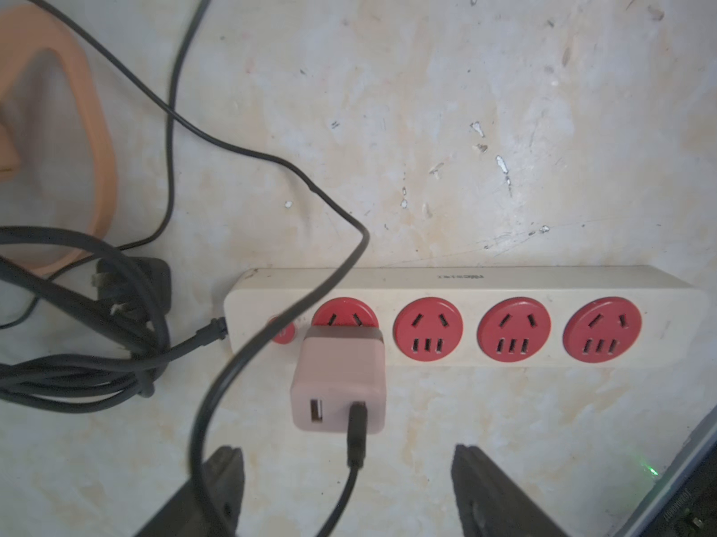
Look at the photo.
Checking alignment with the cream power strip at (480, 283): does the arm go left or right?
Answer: right
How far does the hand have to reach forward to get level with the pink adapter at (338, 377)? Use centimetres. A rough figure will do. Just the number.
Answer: 4
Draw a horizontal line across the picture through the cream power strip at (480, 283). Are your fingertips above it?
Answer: no
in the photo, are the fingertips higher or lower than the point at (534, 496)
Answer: higher
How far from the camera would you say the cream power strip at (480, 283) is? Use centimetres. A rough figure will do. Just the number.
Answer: 16
